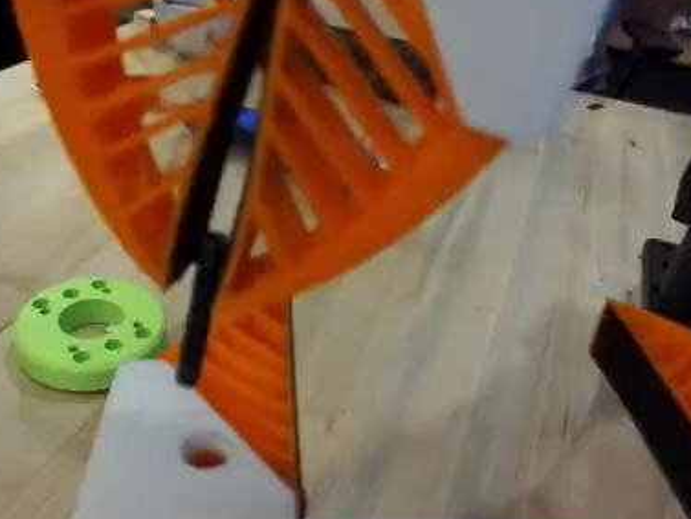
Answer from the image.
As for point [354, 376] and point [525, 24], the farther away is point [354, 376].
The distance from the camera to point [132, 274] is 46 cm.
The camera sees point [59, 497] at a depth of 31 cm.
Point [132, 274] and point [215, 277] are 34 cm apart.
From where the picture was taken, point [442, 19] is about 11 cm away.
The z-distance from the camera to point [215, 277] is 15 cm.
